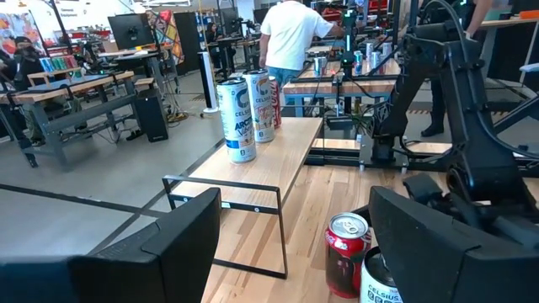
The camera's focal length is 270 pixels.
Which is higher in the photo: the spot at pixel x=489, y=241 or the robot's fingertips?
the robot's fingertips
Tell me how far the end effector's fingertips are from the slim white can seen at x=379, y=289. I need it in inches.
8.5
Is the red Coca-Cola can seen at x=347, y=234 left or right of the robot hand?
right
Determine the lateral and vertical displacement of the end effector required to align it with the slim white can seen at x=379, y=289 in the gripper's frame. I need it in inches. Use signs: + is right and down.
3.8, 6.3
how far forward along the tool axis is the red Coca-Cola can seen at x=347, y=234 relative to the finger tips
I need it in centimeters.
21.1
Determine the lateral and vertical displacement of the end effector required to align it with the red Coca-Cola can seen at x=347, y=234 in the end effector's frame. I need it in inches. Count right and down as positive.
3.6, 6.7
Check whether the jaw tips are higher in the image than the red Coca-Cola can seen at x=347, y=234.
yes
